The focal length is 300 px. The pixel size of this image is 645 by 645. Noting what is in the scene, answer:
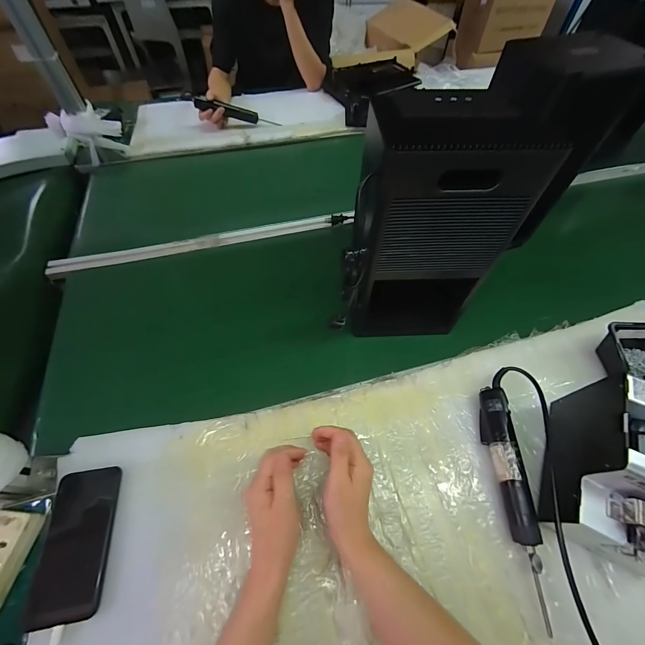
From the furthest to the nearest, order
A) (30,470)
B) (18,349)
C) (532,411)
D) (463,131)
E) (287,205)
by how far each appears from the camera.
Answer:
(287,205), (18,349), (532,411), (30,470), (463,131)

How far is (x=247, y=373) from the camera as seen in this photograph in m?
0.81

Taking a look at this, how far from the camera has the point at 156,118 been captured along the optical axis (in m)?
1.01

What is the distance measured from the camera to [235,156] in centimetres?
93.3

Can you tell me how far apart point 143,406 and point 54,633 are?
0.37 metres

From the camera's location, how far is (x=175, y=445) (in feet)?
1.47

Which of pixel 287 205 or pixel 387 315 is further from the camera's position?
pixel 287 205

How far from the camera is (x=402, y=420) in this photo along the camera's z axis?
476 millimetres

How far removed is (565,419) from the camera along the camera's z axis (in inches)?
18.04

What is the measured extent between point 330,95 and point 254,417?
4.277ft

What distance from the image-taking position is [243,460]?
43.9 centimetres

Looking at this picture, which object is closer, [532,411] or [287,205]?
[532,411]

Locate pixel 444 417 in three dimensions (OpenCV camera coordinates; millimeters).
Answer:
(192, 150, 481)

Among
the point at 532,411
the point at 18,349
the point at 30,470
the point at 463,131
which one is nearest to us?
the point at 463,131

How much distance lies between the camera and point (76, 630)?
1.106ft

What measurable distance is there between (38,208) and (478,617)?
119.8 cm

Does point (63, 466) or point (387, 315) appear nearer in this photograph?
point (63, 466)

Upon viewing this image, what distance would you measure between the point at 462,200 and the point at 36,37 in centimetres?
98.6

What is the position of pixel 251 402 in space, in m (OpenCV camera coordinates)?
(-0.187, 0.210, 0.800)

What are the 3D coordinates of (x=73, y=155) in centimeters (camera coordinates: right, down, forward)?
(-72.9, -49.0, 89.2)

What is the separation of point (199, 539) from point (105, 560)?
0.358ft

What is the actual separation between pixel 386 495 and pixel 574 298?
641mm

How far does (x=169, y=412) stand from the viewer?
68.6 centimetres
